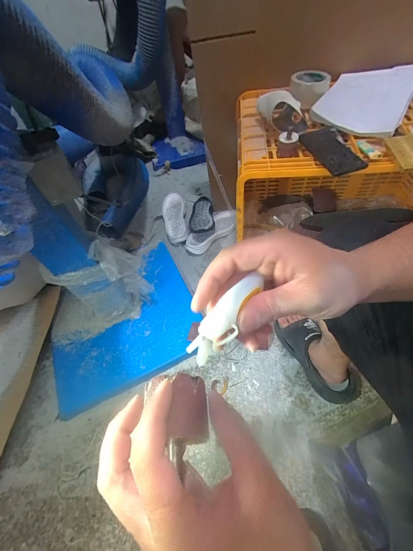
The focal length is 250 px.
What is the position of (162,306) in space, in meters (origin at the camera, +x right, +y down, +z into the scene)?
(-0.155, 0.109, 0.877)

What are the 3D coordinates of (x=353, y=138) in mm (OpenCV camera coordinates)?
(336, -312, 572)

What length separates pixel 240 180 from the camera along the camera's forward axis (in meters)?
0.563

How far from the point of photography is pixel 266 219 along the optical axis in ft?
3.029

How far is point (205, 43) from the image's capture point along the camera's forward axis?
2.365 ft

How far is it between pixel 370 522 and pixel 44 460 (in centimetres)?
79.0

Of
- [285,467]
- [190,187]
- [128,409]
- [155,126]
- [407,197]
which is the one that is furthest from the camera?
[155,126]

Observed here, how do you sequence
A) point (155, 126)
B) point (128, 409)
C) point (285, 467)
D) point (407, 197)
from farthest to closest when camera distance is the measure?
point (155, 126) → point (407, 197) → point (285, 467) → point (128, 409)

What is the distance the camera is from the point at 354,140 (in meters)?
0.571

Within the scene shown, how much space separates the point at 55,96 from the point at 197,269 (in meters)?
0.681

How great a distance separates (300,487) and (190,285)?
66.0 centimetres

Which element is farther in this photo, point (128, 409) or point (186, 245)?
point (186, 245)

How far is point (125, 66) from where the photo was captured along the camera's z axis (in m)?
1.135

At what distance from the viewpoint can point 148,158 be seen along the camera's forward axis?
1362 millimetres

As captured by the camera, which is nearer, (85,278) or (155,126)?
(85,278)

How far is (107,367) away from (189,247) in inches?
20.57

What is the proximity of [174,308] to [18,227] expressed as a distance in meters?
0.690

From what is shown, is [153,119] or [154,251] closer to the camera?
[154,251]

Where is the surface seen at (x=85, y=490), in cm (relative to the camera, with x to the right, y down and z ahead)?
(-31.7, 56.0, 65.4)

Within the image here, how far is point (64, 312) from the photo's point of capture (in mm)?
909

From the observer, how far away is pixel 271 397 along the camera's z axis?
721 mm

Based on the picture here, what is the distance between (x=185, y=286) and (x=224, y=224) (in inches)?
13.69

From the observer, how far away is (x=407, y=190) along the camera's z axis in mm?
967
